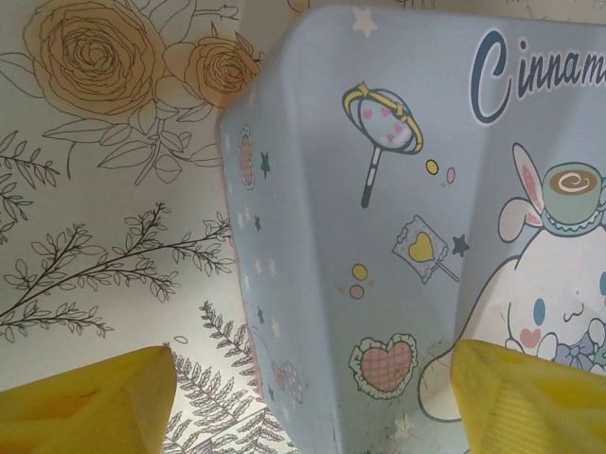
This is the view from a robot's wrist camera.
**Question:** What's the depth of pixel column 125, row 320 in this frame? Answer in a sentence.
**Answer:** The distance from the camera to pixel column 125, row 320 is 5 inches.

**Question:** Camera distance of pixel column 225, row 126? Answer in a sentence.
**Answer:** The distance between the lens and pixel column 225, row 126 is 5 inches.

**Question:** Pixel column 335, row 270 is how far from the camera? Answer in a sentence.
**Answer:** The camera's distance to pixel column 335, row 270 comes out to 3 inches.

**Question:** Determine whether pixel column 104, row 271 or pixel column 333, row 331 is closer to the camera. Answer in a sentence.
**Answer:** Between pixel column 333, row 331 and pixel column 104, row 271, the nearer to the camera turns out to be pixel column 333, row 331.

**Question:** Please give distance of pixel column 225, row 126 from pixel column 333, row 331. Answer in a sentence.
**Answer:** The distance separating pixel column 225, row 126 and pixel column 333, row 331 is roughly 3 inches.

